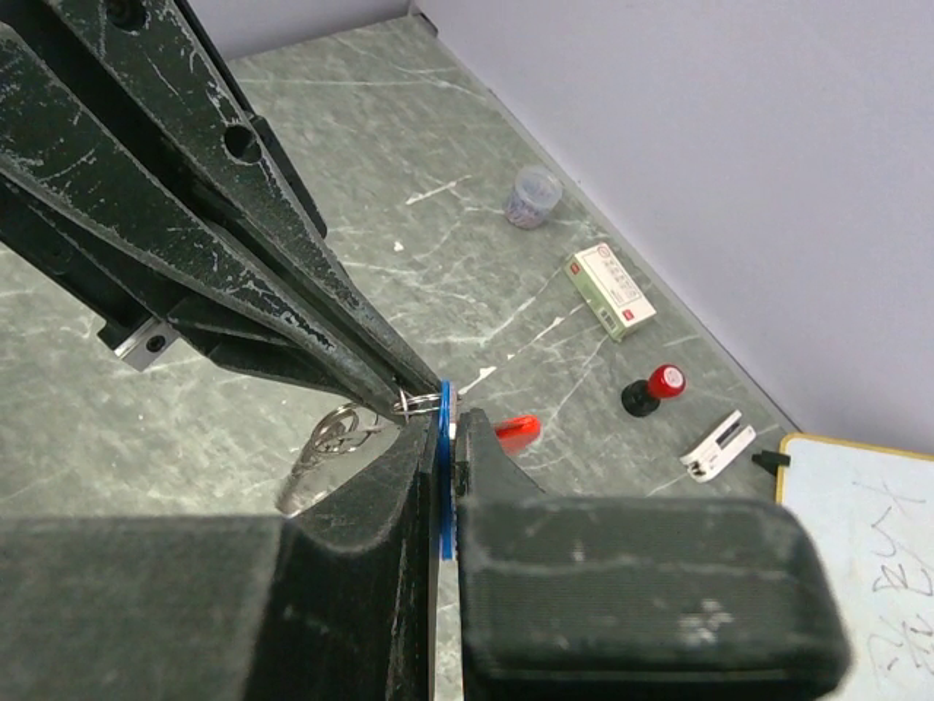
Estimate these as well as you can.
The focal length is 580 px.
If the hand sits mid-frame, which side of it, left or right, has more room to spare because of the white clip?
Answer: Left.
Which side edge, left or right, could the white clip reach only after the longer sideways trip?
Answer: Left.
